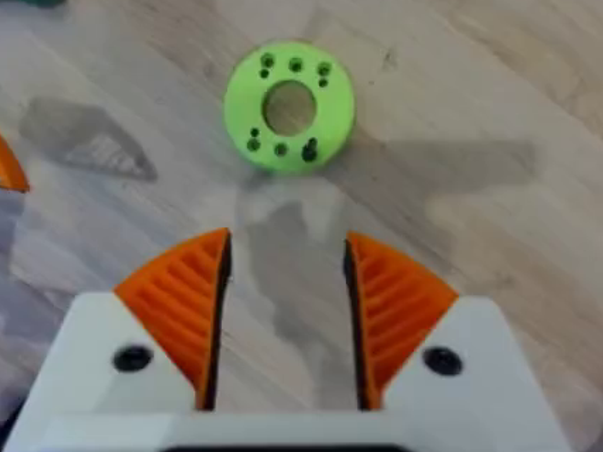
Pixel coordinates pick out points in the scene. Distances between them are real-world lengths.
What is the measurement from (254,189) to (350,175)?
0.232 feet

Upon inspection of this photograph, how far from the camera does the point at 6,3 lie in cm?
35.2

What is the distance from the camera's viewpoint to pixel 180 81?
0.36 metres

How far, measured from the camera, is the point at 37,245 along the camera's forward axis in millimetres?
382

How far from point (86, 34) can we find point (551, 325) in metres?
0.40

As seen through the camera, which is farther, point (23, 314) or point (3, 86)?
point (23, 314)

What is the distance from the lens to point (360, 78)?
0.37 meters

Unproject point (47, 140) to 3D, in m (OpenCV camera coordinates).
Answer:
(-0.187, -0.063, 0.368)

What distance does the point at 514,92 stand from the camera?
37.1 cm

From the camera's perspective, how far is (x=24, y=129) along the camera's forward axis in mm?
367

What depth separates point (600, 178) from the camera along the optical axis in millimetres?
383

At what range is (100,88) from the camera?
0.36m

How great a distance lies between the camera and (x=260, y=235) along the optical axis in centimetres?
38.4

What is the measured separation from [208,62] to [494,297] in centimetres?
27.2

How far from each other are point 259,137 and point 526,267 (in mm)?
219

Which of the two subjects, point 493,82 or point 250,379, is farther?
point 250,379

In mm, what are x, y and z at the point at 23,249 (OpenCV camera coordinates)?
(-212, 18, 383)

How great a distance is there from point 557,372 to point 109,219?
1.180ft

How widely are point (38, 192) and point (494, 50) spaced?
34.5cm

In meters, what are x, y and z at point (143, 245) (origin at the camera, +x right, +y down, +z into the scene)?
(-0.119, 0.014, 0.384)

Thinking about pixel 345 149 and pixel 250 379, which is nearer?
pixel 345 149
